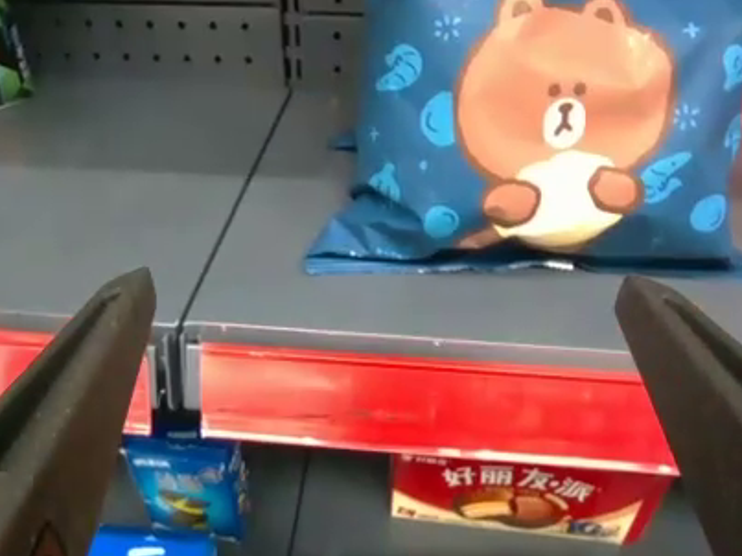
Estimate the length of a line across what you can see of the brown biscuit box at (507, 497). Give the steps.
Actual size ≈ 27.0 cm
Endpoints: (392, 489), (655, 509)
Size in the image = √((655 − 392)² + (509 − 489)²) = 264 px
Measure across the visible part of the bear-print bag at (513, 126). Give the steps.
Actual size ≈ 16.5 cm
Endpoints: (358, 126), (741, 126)
Size in the image = 741 − 358 = 383 px
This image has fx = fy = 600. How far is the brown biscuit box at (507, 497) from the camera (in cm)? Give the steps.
Depth = focal length × actual size ÷ size in the image = 600 × 27.0 ÷ 264 = 61.4 cm
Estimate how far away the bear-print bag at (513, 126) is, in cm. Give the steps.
Depth = focal length × actual size ÷ size in the image = 600 × 16.5 ÷ 383 = 25.8 cm
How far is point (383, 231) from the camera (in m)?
0.279
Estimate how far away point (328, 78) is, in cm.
48.1
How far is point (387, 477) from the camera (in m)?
0.702
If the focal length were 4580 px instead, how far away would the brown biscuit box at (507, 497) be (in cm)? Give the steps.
Depth = focal length × actual size ÷ size in the image = 4580 × 27.0 ÷ 264 = 468.4 cm
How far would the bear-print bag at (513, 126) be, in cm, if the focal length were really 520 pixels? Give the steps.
Depth = focal length × actual size ÷ size in the image = 520 × 16.5 ÷ 383 = 22.4 cm
